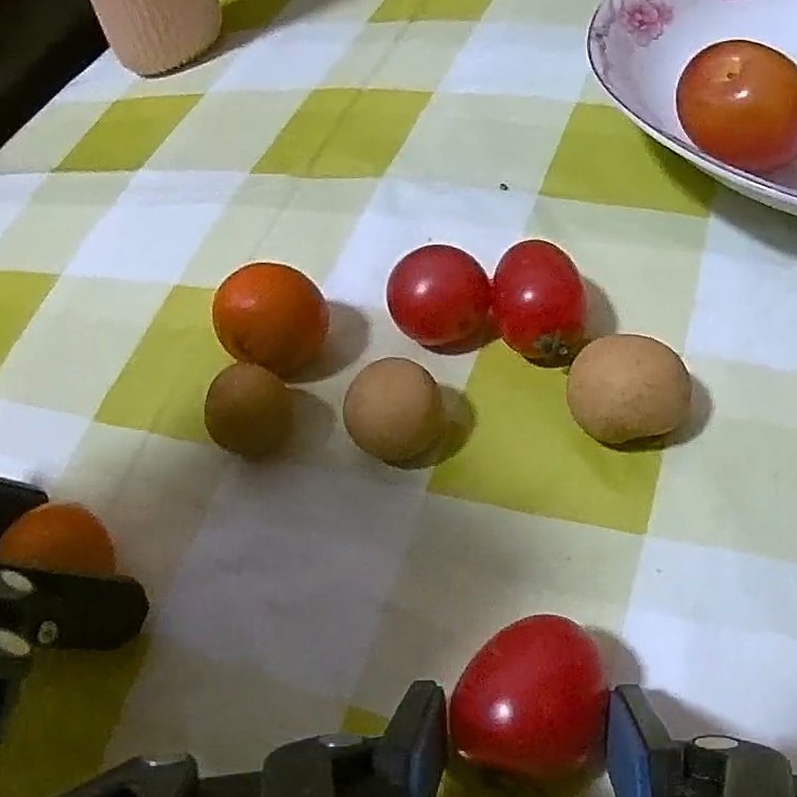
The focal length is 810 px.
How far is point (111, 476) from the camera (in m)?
0.211
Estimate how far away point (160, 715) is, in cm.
17.8
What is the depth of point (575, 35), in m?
0.291
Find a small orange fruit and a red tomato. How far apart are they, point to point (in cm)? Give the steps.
Small orange fruit: pixel (56, 533), depth: about 17.1 cm
Red tomato: pixel (530, 700), depth: about 13.3 cm
Offset in the image plane: about 11.6 cm
Depth offset = 17.1 - 13.3 = 3.8 cm
Straight-line distance = sqrt(offset in the image plane^2 + depth offset^2) = sqrt(11.6^2 + 3.8^2) = 12.2 cm
